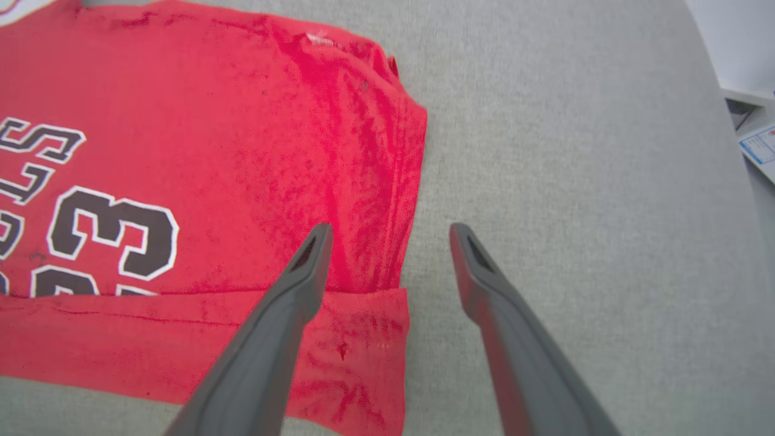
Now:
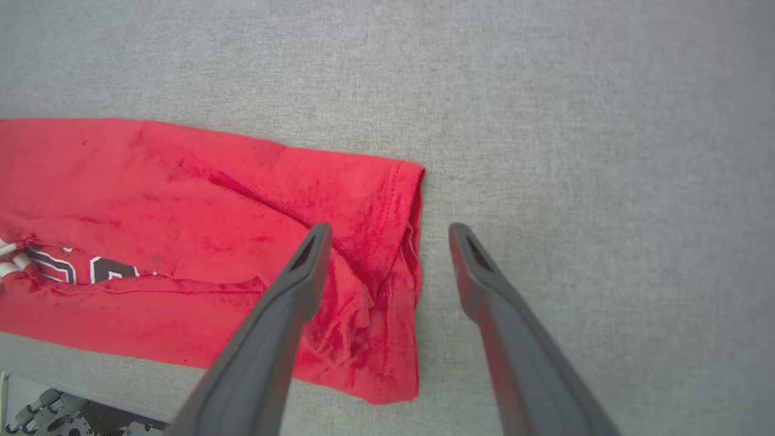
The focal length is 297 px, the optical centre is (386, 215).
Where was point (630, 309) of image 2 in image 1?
[585, 343]
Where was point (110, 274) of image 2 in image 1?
[57, 288]
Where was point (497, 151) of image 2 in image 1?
[484, 197]
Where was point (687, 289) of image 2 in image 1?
[627, 327]
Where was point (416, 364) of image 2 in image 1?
[403, 394]
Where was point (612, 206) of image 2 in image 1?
[573, 254]
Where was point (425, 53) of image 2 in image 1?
[425, 100]
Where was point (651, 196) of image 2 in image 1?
[602, 248]
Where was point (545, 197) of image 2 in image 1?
[522, 242]
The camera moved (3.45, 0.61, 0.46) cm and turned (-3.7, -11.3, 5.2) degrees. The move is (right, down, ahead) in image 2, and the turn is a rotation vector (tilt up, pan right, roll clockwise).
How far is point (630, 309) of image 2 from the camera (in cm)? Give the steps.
Same point in image 1: (585, 343)
Lens distortion: small
Corrected for the turn = (585, 343) rotated by (3.7, 11.3, -5.2) degrees = (690, 317)
Parallax in x = 690 − 630 = 60 px
Pixels from centre = 690 − 386 = 304 px
Depth = (focal length × move right − pixels from centre × move ahead) / parallax = (297 × 3.45 − 304 × 0.46) / 60 = (1024.65 − 139.84) / 60 = 884.81 / 60 = 14.7 cm
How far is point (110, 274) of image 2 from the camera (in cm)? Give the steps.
Same point in image 1: (57, 288)
Lens distortion: too large to triangulate
Depth by eye ≈ 19.3 cm
